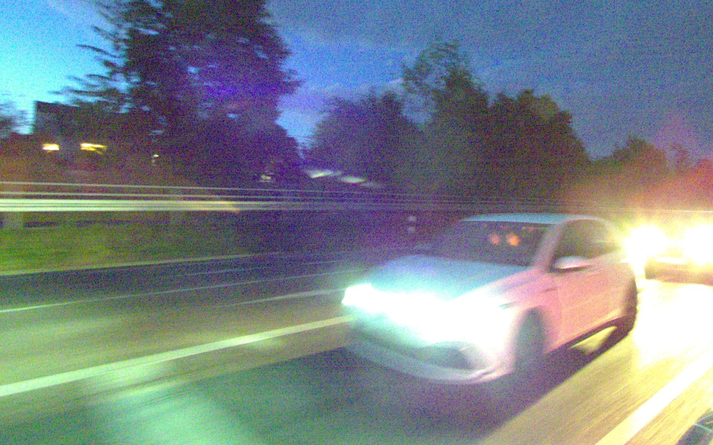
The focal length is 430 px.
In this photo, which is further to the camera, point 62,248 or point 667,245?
point 62,248

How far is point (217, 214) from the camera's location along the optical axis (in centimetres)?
1762

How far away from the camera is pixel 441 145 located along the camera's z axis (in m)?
28.1

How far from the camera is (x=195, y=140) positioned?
58.6ft

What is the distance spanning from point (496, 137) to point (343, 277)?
22.4m

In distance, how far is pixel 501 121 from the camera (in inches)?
1250

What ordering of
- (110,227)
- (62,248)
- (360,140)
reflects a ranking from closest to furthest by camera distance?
(62,248) → (110,227) → (360,140)

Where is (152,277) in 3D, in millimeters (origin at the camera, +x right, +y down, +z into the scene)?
(-4397, 1139, 9397)

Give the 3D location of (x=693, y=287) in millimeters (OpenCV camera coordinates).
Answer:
(6422, 1197, 8228)

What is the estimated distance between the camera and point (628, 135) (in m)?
55.2

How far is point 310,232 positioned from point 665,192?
55.3 metres

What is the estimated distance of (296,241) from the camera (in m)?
14.9

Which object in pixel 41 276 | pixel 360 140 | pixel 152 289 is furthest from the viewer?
pixel 360 140

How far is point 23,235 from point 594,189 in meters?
42.5

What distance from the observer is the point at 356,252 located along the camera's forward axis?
1484 cm

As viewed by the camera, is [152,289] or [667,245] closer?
[152,289]

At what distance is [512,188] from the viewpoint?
3157 cm

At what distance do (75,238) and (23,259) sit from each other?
1607mm

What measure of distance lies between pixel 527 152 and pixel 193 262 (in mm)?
26475

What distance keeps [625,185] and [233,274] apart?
46650 mm

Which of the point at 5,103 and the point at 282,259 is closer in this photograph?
the point at 282,259

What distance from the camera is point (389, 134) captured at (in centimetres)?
2359

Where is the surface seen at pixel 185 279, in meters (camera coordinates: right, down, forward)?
(-3.64, 1.16, 9.28)
